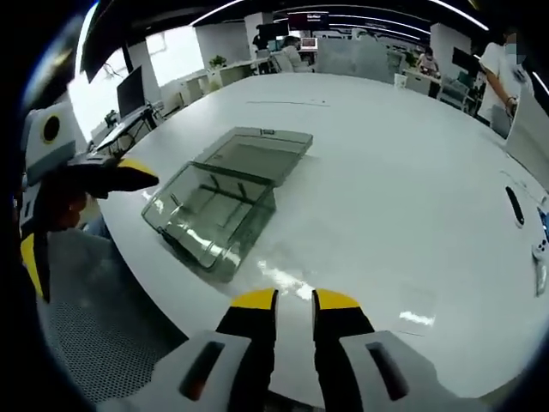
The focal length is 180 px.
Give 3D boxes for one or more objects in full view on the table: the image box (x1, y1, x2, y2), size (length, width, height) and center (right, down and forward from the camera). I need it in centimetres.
- transparent plastic box: [142, 162, 276, 282], [17.2, 12.9, 4.8], [-9.5, 0.6, 22.0] cm

